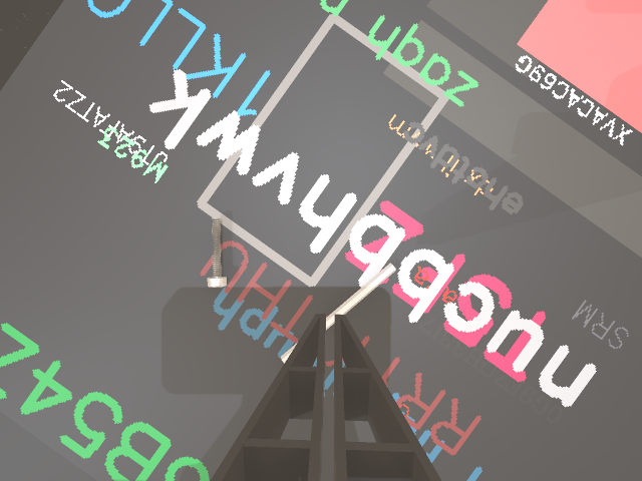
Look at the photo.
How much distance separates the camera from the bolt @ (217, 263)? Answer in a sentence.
The bolt @ (217, 263) appears at a camera distance of 14.7 cm.
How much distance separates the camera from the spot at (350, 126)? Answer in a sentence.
The spot at (350, 126) appears at a camera distance of 15.1 cm.
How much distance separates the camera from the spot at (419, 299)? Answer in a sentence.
The spot at (419, 299) appears at a camera distance of 15.1 cm.
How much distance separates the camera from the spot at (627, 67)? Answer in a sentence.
The spot at (627, 67) appears at a camera distance of 15.0 cm.
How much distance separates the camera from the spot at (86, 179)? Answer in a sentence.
The spot at (86, 179) appears at a camera distance of 15.2 cm.
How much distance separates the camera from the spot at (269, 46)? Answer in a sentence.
The spot at (269, 46) appears at a camera distance of 15.1 cm.
